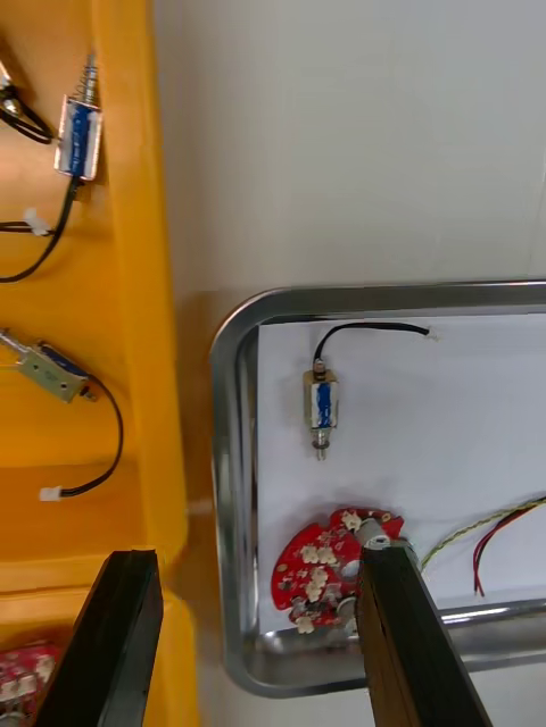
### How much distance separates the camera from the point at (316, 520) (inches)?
10.7 in or so.

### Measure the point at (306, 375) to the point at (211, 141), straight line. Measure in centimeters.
12.3 cm

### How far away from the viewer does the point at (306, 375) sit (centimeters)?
About 23.6 cm from the camera.

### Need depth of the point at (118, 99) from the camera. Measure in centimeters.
The depth is 13.5 cm.

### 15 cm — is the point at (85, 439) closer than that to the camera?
No.

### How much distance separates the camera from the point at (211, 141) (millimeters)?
Estimated at 203 mm.

